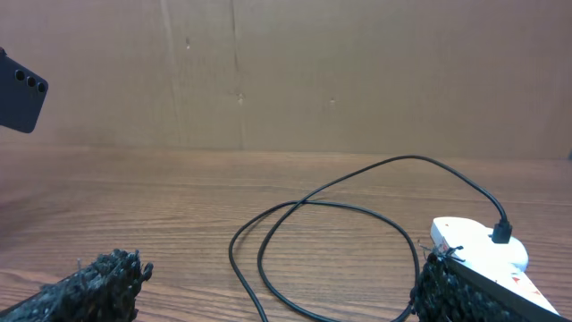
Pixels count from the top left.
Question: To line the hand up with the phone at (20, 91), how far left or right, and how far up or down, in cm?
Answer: left: 30.9 / up: 0.5

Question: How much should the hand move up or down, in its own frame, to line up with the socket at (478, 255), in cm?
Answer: down: 12.8

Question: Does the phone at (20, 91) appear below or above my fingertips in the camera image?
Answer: above

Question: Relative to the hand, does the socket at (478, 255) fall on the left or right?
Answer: right

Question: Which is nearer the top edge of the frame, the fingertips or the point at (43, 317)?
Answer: the fingertips

